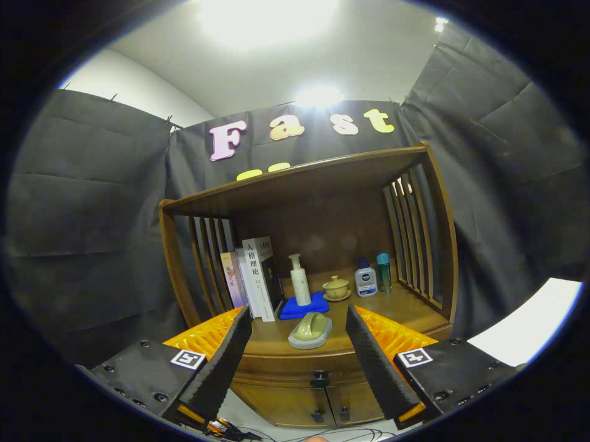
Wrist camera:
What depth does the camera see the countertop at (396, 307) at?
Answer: About 0.417m
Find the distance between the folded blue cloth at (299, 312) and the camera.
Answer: About 0.487m
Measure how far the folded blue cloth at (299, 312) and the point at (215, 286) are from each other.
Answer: About 0.241m
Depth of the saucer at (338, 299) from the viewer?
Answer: About 0.536m
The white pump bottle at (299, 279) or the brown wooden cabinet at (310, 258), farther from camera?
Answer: The brown wooden cabinet
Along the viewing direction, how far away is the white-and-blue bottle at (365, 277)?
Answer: About 0.535m
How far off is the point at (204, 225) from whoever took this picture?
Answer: About 0.515m
